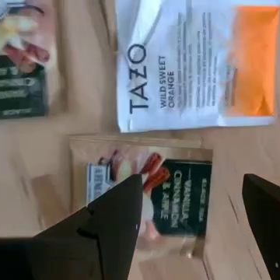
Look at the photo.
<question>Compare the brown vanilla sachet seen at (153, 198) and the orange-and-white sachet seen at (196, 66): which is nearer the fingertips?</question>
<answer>The brown vanilla sachet.</answer>
